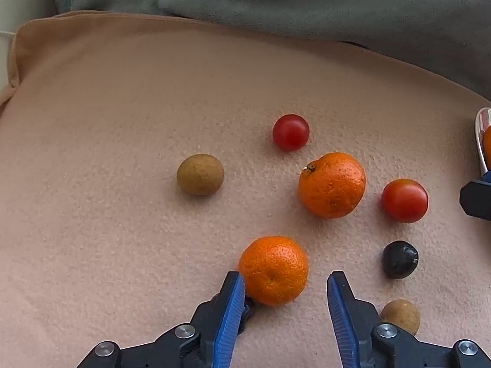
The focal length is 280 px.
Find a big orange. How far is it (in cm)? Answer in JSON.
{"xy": [272, 267], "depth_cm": 13.0}
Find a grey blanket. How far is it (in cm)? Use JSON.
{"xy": [481, 27], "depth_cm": 17.2}
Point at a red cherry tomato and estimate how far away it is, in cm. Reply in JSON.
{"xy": [404, 198], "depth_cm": 17.1}
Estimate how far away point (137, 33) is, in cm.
18.7
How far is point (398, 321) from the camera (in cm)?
13.9
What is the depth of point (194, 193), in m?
0.15
